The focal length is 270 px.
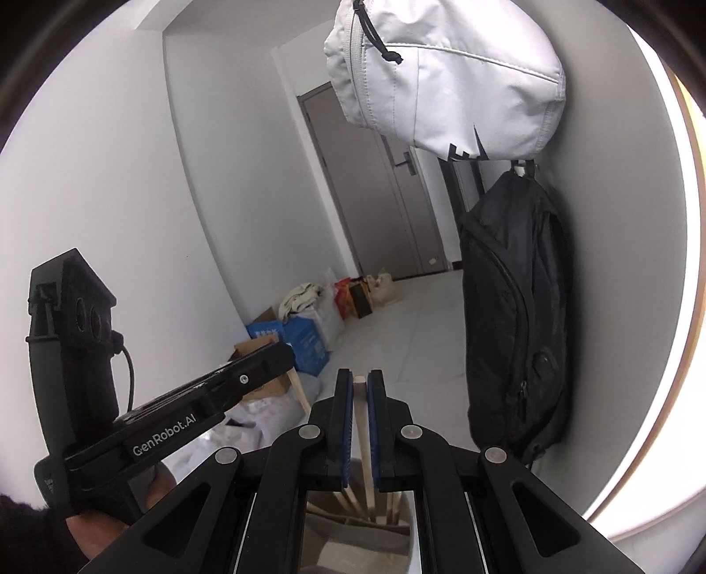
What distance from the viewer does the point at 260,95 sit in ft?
5.356

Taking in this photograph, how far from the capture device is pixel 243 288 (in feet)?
4.673

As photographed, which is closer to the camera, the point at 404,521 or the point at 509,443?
the point at 404,521

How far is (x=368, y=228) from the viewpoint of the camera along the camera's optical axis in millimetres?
2445

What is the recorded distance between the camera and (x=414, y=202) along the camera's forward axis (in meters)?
2.184

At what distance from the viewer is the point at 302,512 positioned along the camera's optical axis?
0.053 meters

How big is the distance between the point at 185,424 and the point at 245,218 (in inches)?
64.69

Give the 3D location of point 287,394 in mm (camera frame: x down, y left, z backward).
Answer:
(391, 328, -1150)

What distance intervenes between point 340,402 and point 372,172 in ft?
7.931

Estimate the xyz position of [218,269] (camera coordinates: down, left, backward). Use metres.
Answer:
(-0.197, 0.739, -1.278)

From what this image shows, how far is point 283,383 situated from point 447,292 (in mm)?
1302

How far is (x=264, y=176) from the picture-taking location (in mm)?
1668

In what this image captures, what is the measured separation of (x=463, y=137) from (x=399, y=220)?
2.197 m

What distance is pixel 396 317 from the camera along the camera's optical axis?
1796mm

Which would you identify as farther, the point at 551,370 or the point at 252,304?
the point at 252,304

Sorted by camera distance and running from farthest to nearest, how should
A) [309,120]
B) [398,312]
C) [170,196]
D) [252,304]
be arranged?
[309,120] → [398,312] → [252,304] → [170,196]

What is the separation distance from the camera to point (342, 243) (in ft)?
8.303
